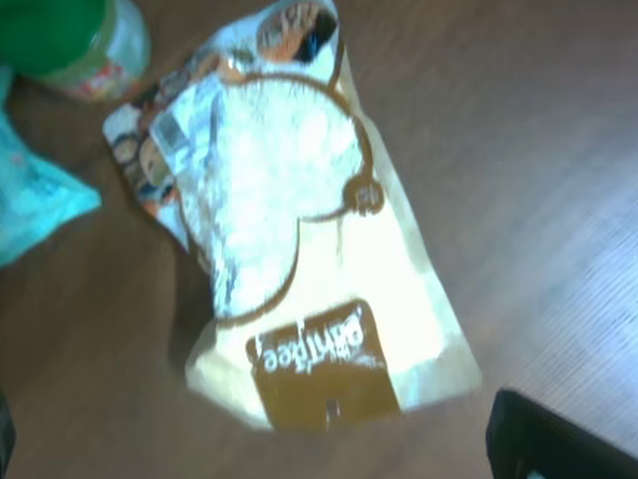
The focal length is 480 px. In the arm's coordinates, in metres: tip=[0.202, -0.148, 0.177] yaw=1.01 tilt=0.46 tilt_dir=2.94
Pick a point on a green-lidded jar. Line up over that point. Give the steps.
Green-lidded jar: at (53, 22)
Spot straight below the gripper: (302, 306)
Error right in the picture ~ -0.109 m
Error up in the picture ~ 0.131 m
Picture right, in the arm's axes = (cos(yaw), sin(yaw)) = (cos(1.01), sin(1.01)) = (0.532, 0.847)
Picture up, in the arm's axes = (-sin(yaw), cos(yaw)) = (-0.847, 0.532)
Move = error right * picture right + error up * picture up = -0.109 * (0.532, 0.847) + 0.131 * (-0.847, 0.532) = (-0.169, -0.023) m
New position = tip + move = (0.202, -0.148) + (-0.169, -0.023) = (0.033, -0.171) m
Length of the move = sqrt((-0.169)**2 + (-0.023)**2) = 0.171 m
Lined up to begin with (within 0.02 m)? 0.171 >= 0.02, so no
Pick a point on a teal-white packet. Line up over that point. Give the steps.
Teal-white packet: at (11, 198)
Spot straight below the gripper: (302, 306)
Error right in the picture ~ -0.162 m
Error up in the picture ~ 0.055 m
Picture right, in the arm's axes = (cos(yaw), sin(yaw)) = (cos(1.01), sin(1.01)) = (0.532, 0.847)
Picture up, in the arm's axes = (-sin(yaw), cos(yaw)) = (-0.847, 0.532)
Move = error right * picture right + error up * picture up = -0.162 * (0.532, 0.847) + 0.055 * (-0.847, 0.532) = (-0.133, -0.108) m
New position = tip + move = (0.202, -0.148) + (-0.133, -0.108) = (0.069, -0.256) m
Length of the move = sqrt((-0.133)**2 + (-0.108)**2) = 0.171 m
Lined up to begin with (within 0.02 m)? 0.171 >= 0.02, so no
